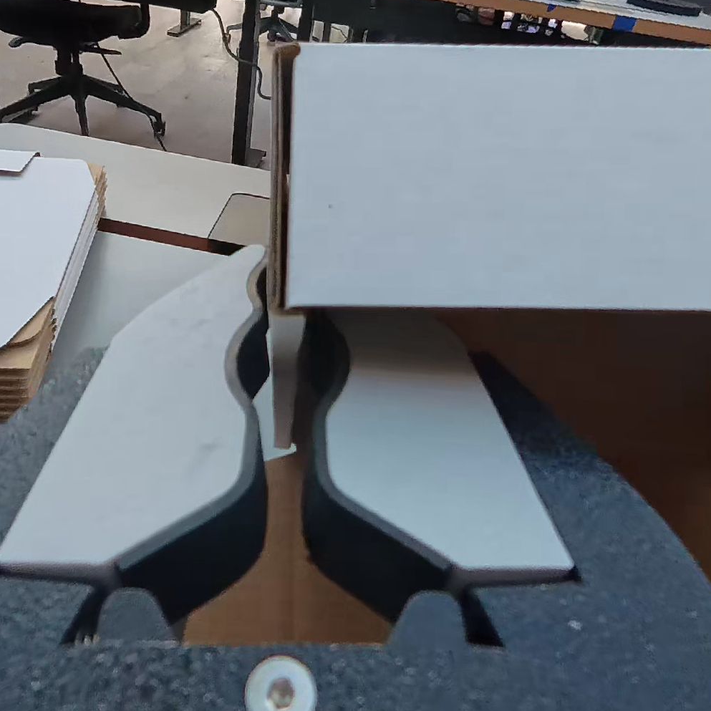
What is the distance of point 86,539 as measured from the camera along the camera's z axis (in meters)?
0.064

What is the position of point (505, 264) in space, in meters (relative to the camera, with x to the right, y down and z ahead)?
(0.021, -0.014, 0.086)

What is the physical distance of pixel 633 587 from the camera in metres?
0.068

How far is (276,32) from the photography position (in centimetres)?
370.9

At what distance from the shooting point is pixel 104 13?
1.928 m

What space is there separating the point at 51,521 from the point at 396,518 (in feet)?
0.132

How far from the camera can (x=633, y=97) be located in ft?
0.320

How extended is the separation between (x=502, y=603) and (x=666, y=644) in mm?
15

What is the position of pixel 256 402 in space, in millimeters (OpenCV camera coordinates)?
(-59, 26, 334)

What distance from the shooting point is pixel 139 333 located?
0.093 meters

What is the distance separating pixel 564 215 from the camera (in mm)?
90

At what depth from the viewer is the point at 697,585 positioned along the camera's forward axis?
69mm

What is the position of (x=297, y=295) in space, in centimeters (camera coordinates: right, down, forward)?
(-0.9, -0.9, 8.1)

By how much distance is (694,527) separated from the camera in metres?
0.194

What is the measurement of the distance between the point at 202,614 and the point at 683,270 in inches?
6.93
